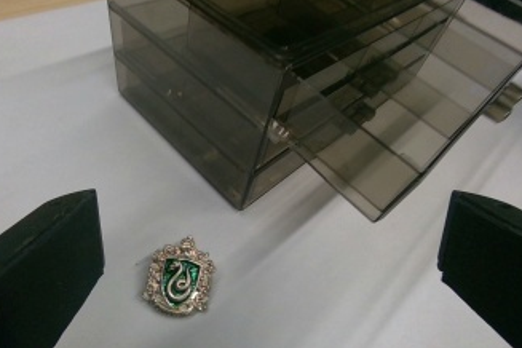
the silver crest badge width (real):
3.1 centimetres
